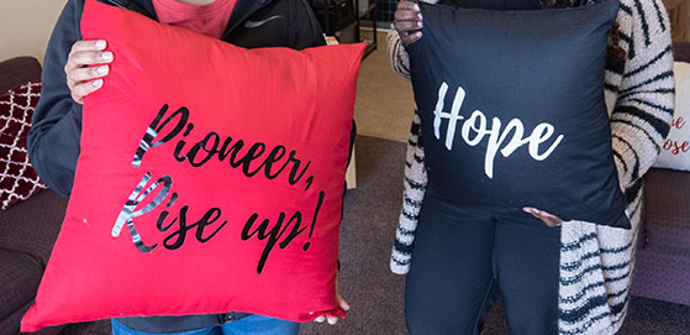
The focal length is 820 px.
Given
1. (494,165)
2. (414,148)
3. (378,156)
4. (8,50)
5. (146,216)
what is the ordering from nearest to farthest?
(146,216) < (494,165) < (414,148) < (8,50) < (378,156)

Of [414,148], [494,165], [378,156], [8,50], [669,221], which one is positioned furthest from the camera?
[378,156]

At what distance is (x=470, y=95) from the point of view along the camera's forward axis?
1347 millimetres

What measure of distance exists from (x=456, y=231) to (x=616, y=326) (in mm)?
378

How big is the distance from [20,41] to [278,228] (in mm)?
2216

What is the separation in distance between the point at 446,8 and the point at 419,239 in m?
0.49

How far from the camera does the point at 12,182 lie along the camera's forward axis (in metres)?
2.50

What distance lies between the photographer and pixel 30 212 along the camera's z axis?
249 centimetres

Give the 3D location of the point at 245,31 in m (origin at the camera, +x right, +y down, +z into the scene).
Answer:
(-0.16, -0.22, 1.31)

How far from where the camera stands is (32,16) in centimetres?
306

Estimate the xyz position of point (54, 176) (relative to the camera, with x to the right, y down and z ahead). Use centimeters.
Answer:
(-45, 1, 126)

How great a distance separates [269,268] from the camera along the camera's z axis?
1.20 meters

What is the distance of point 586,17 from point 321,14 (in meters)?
3.17

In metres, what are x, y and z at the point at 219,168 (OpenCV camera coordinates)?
(-0.17, 0.00, 1.13)

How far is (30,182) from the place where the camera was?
8.34ft

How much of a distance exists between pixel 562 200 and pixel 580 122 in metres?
0.14

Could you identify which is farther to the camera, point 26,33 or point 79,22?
point 26,33

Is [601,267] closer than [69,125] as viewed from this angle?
No

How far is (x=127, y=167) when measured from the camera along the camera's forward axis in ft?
3.61

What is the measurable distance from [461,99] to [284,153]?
35 cm

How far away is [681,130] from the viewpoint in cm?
248

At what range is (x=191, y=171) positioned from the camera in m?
1.12
